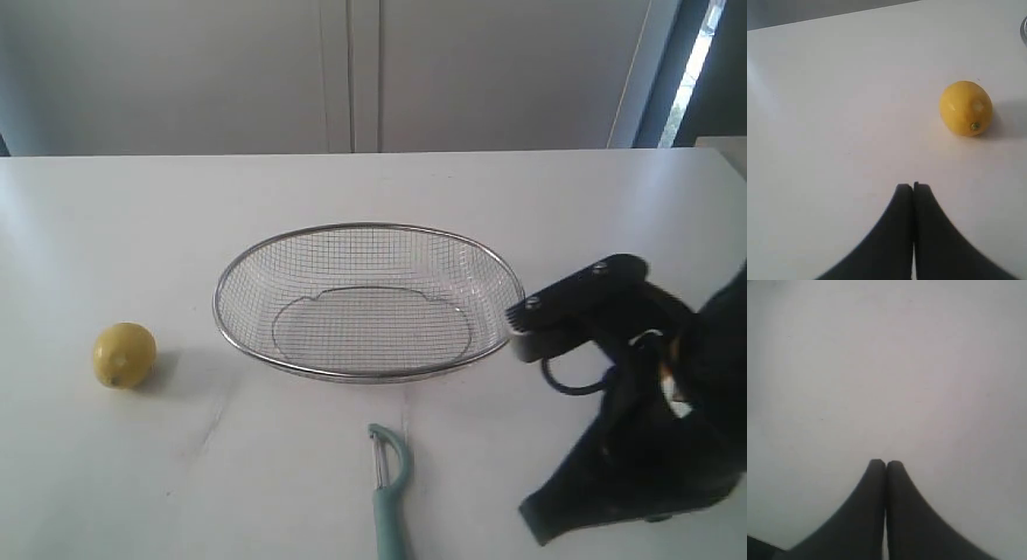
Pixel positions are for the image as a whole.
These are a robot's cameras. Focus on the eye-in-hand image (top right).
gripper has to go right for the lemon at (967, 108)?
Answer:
Yes
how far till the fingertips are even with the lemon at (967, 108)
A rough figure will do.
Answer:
Estimated 0.17 m.
